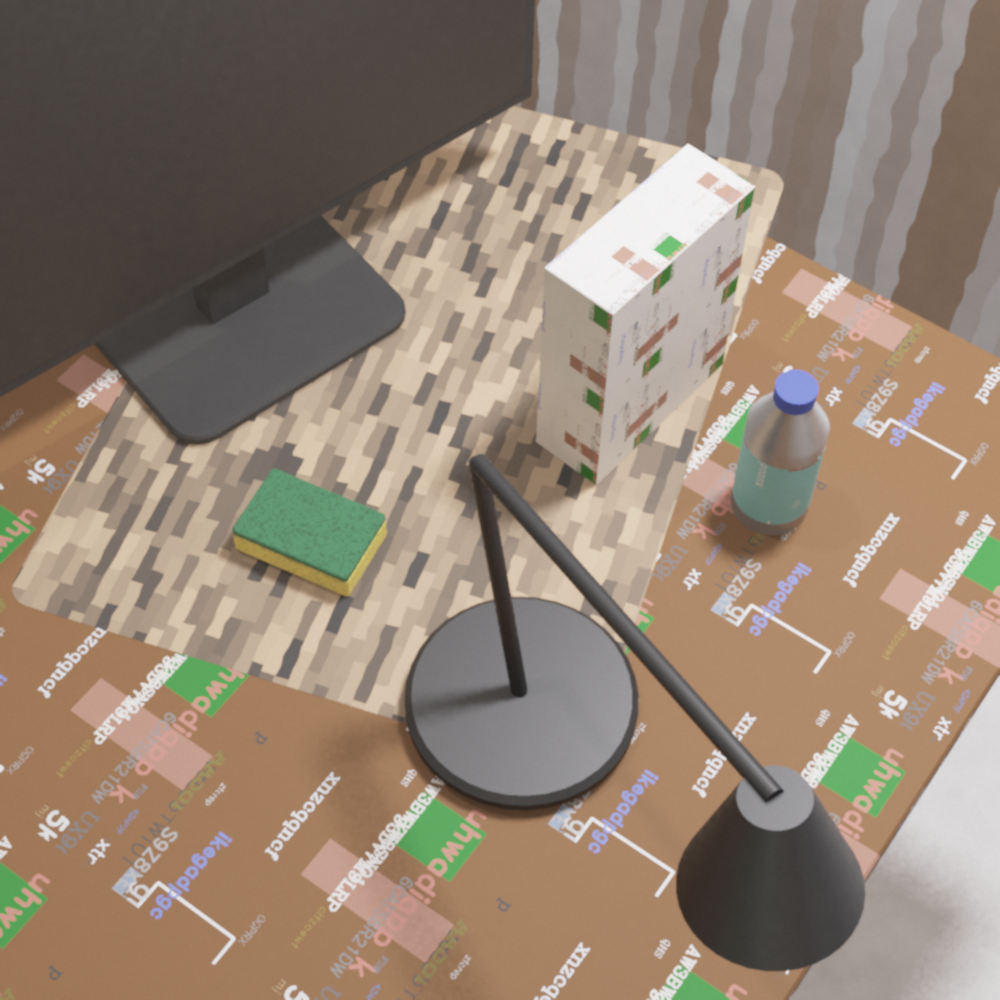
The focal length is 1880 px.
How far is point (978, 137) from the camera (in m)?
1.77
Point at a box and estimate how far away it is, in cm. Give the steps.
Position in the image: (640, 311)
Opposite edges: (538, 407), (751, 203)
Size in pixels = sqrt((751 - 538)**2 + (407 - 203)**2) = 295 px
Physical size ~ 21.8 cm
Distance = focal length * physical size / size in pixels = 1880 * 21.8 / 295 = 138.9 cm
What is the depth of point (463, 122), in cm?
152.0
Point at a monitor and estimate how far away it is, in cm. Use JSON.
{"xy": [215, 174], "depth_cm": 136.6}
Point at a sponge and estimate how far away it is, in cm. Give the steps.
Position in the image: (310, 531)
Opposite edges: (248, 504), (371, 557)
Size in pixels = sqrt((371 - 248)**2 + (557 - 504)**2) = 134 px
Physical size ~ 10.0 cm
Distance = focal length * physical size / size in pixels = 1880 * 10.0 / 134 = 140.3 cm
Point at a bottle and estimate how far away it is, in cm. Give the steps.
Position in the image: (780, 456)
Opposite edges: (741, 443), (821, 460)
Size in pixels = sqrt((821 - 741)**2 + (460 - 443)**2) = 82 px
Physical size ~ 5.8 cm
Distance = focal length * physical size / size in pixels = 1880 * 5.8 / 82 = 133.0 cm
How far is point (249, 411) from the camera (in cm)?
145.7
